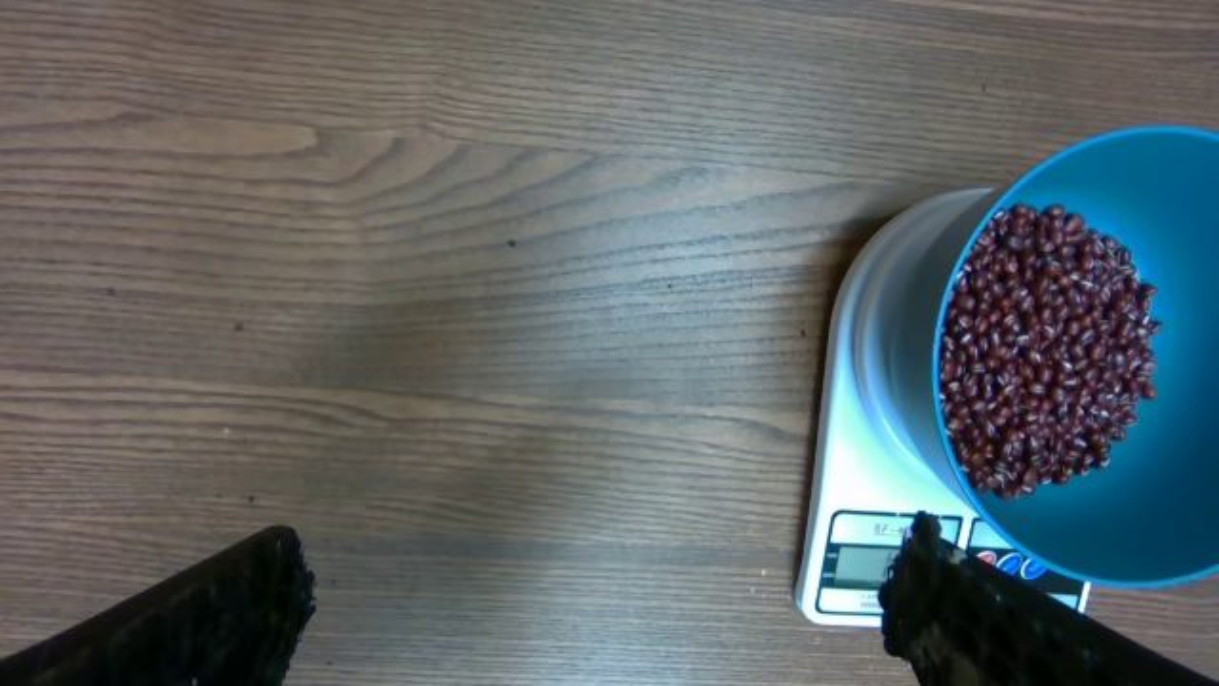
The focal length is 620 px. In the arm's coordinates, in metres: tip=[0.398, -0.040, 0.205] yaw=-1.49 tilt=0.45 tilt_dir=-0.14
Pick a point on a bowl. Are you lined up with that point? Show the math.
Bowl: pixel (1119, 530)
Going straight down, the gripper lands at: (562, 405)
Gap right in the picture ≈ 0.227 m
Gap up in the picture ≈ -0.043 m
Picture right, in the arm's axes = (cos(yaw), sin(yaw)) = (cos(-1.49), sin(-1.49)) = (0.081, -0.997)
Picture up, in the arm's axes = (-sin(yaw), cos(yaw)) = (0.997, 0.081)
Move = gap right · picture right + gap up · picture up = 0.227 · (0.081, -0.997) + (-0.043) · (0.997, 0.081) = (-0.024, -0.230) m
New position = tip + move = (0.398, -0.040) + (-0.024, -0.230) = (0.374, -0.270) m
Distance to move = √((-0.024)² + (-0.230)²) = 0.231 m
Lined up (within 0.02 m)? 0.231 ≥ 0.02, so no
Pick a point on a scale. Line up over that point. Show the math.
Scale: pixel (873, 483)
Going straight down, the gripper lands at: (562, 405)
Gap right in the picture ≈ 0.150 m
Gap up in the picture ≈ -0.035 m
Picture right, in the arm's axes = (cos(yaw), sin(yaw)) = (cos(-1.49), sin(-1.49)) = (0.081, -0.997)
Picture up, in the arm's axes = (-sin(yaw), cos(yaw)) = (0.997, 0.081)
Move = gap right · picture right + gap up · picture up = 0.150 · (0.081, -0.997) + (-0.035) · (0.997, 0.081) = (-0.023, -0.152) m
New position = tip + move = (0.398, -0.040) + (-0.023, -0.152) = (0.375, -0.192) m
Distance to move = √((-0.023)² + (-0.152)²) = 0.154 m
Lined up before moving (within 0.02 m)? 0.154 ≥ 0.02, so no
